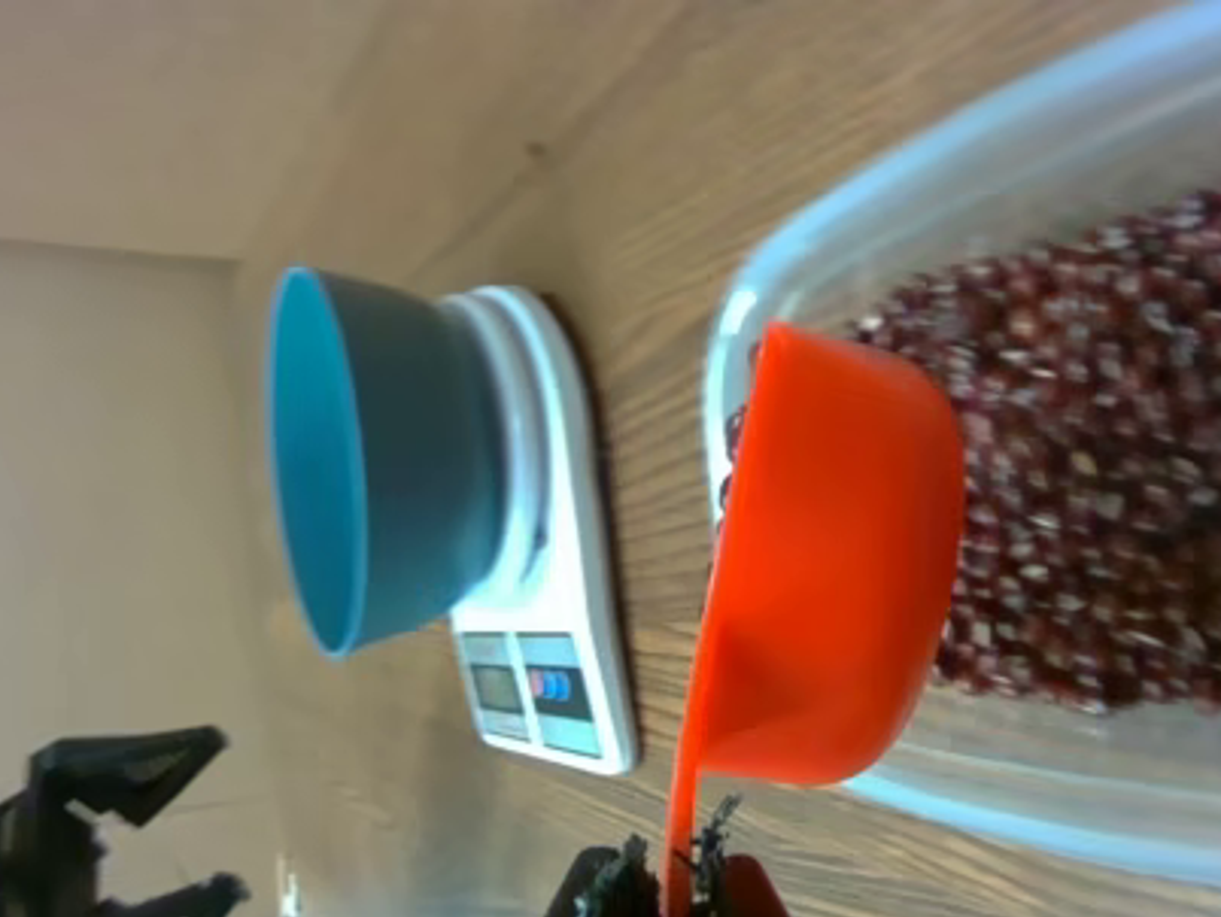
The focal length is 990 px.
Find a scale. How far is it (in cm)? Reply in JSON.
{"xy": [536, 623], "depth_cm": 43.7}
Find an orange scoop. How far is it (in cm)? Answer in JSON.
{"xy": [833, 578], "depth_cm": 10.6}
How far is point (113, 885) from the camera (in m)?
1.071
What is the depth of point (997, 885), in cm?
25.9
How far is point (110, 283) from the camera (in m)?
1.029
